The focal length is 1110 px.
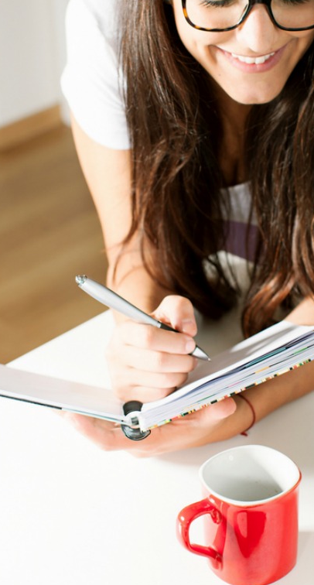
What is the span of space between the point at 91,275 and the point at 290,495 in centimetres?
194

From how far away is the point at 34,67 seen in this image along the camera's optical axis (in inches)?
137

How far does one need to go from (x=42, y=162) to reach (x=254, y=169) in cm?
212

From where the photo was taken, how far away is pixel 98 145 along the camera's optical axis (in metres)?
1.39

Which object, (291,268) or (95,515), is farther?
(291,268)

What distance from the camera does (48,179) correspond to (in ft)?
10.9

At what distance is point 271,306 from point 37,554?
0.44 metres

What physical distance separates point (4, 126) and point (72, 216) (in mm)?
539

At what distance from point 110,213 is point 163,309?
29 cm

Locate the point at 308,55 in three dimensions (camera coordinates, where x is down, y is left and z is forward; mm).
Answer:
(-270, -173, 1246)

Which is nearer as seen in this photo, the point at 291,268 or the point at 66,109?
the point at 291,268

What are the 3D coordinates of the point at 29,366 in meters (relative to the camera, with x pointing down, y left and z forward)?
(0.08, 0.14, 1.24)

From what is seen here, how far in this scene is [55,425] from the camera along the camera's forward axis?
3.80 feet

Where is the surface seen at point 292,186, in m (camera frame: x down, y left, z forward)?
(-0.13, -0.16, 1.31)

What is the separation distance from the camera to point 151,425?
1.03 m

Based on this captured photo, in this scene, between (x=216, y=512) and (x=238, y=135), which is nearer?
(x=216, y=512)

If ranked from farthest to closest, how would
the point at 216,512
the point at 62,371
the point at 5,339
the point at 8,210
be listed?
the point at 8,210
the point at 5,339
the point at 62,371
the point at 216,512

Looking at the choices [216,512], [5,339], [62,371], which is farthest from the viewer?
[5,339]

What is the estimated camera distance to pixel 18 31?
339 cm

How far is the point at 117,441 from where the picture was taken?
1084 mm

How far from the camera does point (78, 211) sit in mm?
3132

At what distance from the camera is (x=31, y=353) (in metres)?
1.26

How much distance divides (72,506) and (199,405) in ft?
0.49
